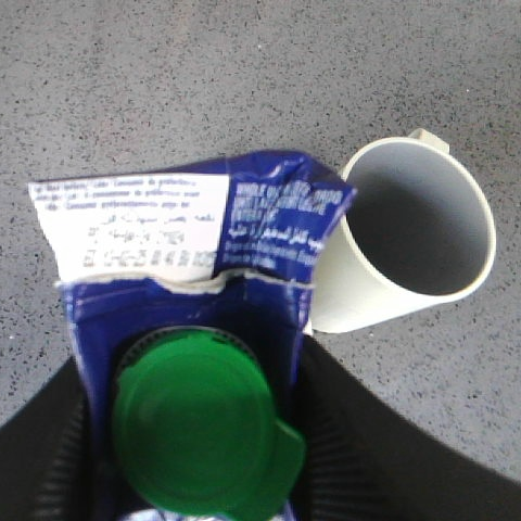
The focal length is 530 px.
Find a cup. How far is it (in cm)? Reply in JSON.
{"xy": [421, 219], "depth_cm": 29.4}
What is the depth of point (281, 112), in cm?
38.8
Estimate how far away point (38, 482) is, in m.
0.07
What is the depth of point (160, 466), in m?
0.09
